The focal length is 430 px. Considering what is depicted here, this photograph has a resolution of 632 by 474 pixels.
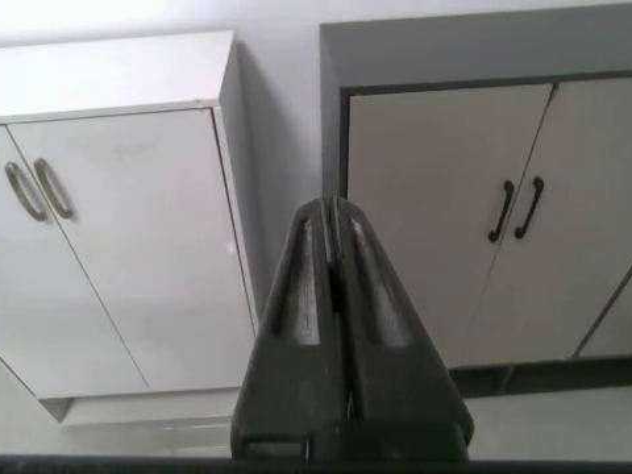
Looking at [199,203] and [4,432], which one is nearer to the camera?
[199,203]

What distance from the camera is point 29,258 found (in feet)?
2.631

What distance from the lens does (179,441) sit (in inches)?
43.22

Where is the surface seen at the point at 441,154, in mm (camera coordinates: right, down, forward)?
(207, -136, 722)

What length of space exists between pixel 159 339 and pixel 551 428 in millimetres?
1018

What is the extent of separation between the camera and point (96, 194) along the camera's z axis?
709mm

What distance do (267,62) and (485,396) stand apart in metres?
1.025

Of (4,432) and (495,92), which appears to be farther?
(4,432)

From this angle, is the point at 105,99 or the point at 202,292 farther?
the point at 202,292

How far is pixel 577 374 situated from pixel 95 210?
1303 mm

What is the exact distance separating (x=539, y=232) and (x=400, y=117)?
0.437 metres

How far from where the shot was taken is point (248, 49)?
860 mm

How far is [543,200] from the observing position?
32.80 inches

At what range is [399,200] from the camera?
782 mm

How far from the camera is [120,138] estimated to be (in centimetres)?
63.7

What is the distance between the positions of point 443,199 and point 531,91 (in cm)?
22.3

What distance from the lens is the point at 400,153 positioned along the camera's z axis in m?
0.708

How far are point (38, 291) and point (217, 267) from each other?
1.260 feet

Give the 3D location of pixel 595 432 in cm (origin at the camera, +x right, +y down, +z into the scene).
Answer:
(71.7, 50.3, 113.6)

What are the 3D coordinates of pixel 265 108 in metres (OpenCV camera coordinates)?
(-0.113, -0.285, 0.956)

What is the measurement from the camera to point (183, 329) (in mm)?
1011
